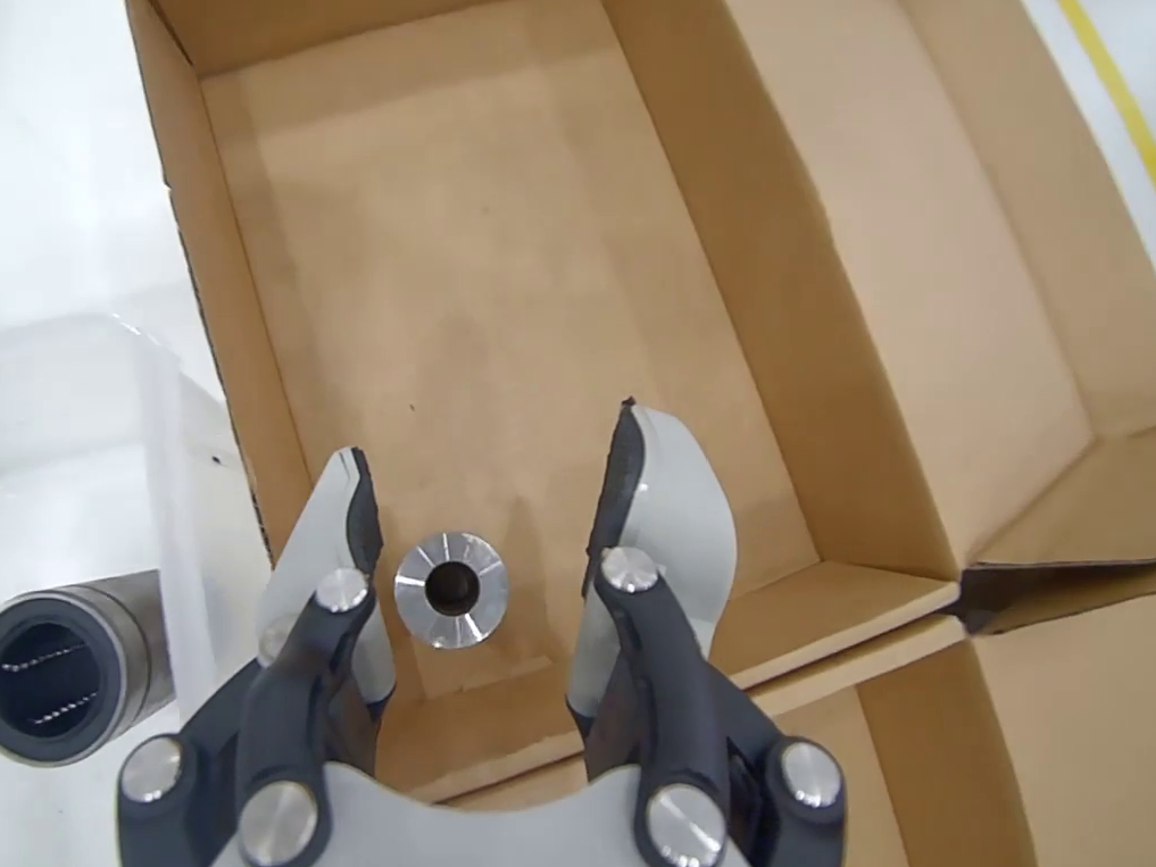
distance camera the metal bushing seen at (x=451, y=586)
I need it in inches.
Depth: 7.2 in.
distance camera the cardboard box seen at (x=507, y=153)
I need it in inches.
Depth: 9.9 in.
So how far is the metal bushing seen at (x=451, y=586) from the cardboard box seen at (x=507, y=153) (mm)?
About 197 mm, straight-line.
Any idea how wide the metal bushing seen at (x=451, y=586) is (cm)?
Approximately 3.7 cm.
